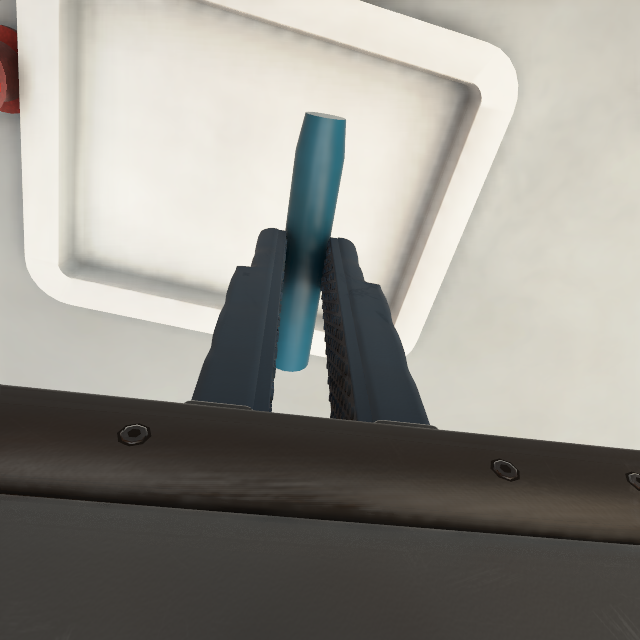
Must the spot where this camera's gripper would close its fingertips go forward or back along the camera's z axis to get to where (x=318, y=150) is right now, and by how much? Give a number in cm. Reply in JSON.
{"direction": "back", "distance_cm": 2.8}

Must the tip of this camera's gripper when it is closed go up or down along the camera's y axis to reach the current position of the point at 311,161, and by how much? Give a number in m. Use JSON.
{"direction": "up", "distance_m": 0.034}

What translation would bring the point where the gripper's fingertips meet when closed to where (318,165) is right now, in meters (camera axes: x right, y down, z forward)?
(0.006, -0.033, -0.026)

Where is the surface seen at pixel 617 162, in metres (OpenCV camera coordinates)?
(0.223, -0.118, 0.353)

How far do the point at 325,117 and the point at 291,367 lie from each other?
0.366 feet

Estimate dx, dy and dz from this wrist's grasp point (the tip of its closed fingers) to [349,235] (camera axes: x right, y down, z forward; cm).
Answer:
(3.0, -4.0, 16.3)

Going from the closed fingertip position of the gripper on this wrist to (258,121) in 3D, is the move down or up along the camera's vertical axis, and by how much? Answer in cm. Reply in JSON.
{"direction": "up", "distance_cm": 11.1}

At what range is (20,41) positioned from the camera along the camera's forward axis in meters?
0.275

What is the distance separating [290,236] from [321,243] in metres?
0.013

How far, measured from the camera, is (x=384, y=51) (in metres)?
0.283

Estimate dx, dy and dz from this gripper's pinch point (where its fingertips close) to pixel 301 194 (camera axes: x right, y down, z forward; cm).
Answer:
(-0.1, -2.3, -1.9)

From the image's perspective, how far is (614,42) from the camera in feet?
1.033

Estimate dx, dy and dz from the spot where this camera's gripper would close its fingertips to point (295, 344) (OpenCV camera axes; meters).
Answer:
(-0.005, 0.038, 0.013)

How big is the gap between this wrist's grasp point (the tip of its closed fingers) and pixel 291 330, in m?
0.033

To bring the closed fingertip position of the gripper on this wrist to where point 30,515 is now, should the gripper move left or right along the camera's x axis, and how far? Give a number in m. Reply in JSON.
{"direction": "left", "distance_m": 0.027}

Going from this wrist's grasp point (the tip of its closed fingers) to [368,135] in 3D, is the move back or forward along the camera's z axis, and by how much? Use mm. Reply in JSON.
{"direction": "forward", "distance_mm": 128}

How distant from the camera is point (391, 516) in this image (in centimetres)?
6.5

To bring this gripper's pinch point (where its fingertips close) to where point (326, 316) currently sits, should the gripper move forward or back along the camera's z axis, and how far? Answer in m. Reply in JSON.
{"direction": "back", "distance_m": 0.034}

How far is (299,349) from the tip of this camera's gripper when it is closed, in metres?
0.044

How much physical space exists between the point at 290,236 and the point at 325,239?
0.015 metres
